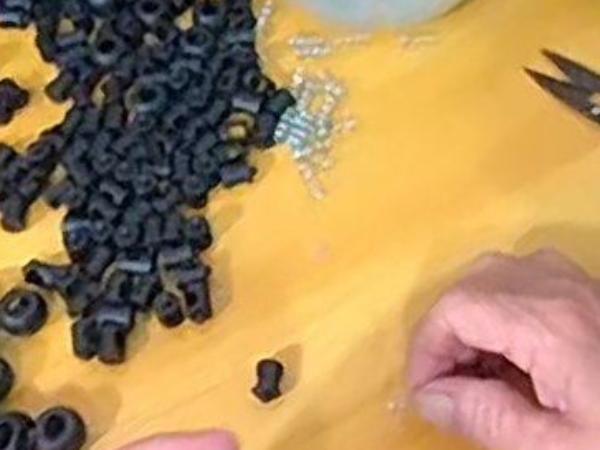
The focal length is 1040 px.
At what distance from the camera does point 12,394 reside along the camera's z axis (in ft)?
1.235

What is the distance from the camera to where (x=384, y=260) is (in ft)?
1.314

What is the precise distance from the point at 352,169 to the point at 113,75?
0.113m

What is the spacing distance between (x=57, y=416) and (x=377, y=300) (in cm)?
12.2

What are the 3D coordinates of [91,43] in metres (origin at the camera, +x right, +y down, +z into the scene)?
(-0.092, -0.080, 0.465)

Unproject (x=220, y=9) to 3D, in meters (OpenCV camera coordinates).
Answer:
(-0.036, -0.097, 0.471)

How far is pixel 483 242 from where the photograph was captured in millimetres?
396

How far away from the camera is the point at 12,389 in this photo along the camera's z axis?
1.238 feet

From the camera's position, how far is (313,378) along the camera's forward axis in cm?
37.7

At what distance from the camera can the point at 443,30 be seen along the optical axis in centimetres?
46.9

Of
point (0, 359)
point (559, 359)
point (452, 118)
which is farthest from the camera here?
point (452, 118)

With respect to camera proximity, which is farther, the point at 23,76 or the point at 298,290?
the point at 23,76

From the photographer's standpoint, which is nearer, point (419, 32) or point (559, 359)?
point (559, 359)

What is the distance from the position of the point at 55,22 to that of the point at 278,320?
0.598 ft

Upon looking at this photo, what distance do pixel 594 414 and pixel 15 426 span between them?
0.629 feet

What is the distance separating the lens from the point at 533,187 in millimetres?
421

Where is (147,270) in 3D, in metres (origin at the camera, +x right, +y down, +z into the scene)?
(-0.057, 0.017, 0.398)

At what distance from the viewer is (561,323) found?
0.321m

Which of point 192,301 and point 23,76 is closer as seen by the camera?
point 192,301

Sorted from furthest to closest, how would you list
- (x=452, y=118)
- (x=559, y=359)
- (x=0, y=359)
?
(x=452, y=118)
(x=0, y=359)
(x=559, y=359)

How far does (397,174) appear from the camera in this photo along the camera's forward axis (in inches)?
16.68

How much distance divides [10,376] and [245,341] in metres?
0.085

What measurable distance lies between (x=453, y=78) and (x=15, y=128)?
18.9 centimetres
